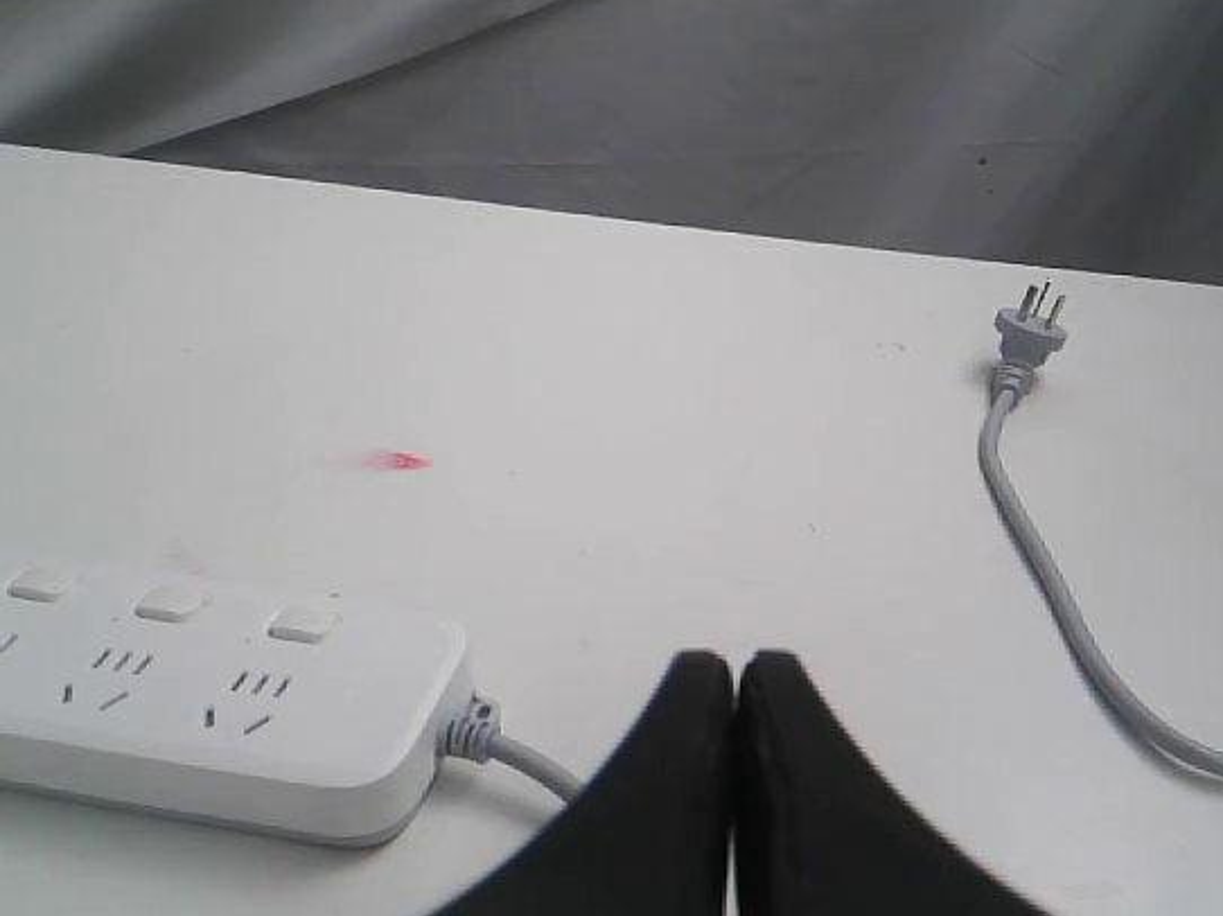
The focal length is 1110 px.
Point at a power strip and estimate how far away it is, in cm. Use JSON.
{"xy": [215, 705], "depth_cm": 30.0}
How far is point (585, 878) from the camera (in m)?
0.07
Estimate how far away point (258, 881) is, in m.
0.29
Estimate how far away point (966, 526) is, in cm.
44.4
